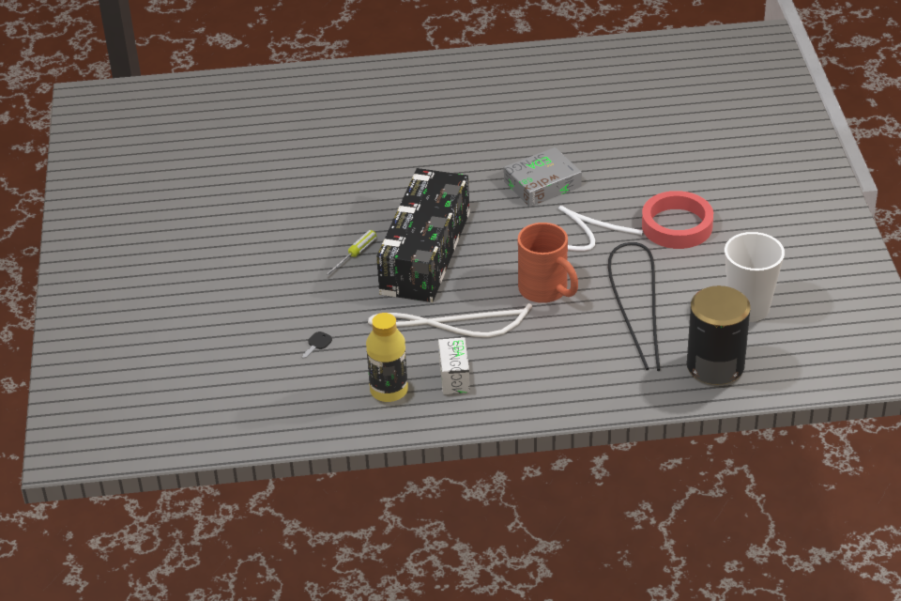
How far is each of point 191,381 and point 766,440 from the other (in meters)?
1.394

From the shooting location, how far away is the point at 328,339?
2.513m

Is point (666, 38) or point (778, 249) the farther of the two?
point (666, 38)

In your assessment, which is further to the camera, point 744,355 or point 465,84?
point 465,84

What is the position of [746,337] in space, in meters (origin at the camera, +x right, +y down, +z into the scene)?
(0.372, 0.047, 2.400)

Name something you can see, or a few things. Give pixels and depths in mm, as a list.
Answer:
- screwdriver [358,246]: 2635 mm

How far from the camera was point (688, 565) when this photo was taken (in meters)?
3.289

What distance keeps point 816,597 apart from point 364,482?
826 mm

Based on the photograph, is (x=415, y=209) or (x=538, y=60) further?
(x=538, y=60)

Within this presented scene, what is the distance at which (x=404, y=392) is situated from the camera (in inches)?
95.75

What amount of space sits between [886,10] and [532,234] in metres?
2.286

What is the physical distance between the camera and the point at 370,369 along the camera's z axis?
7.888 ft

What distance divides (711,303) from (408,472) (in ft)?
3.953

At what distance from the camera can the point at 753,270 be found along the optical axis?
244.4 cm

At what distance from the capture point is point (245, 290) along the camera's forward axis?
8.517ft

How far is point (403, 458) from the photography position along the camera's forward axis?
2.373 metres

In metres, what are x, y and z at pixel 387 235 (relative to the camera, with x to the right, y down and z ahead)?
(-0.085, -0.088, 2.566)

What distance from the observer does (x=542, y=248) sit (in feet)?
8.455
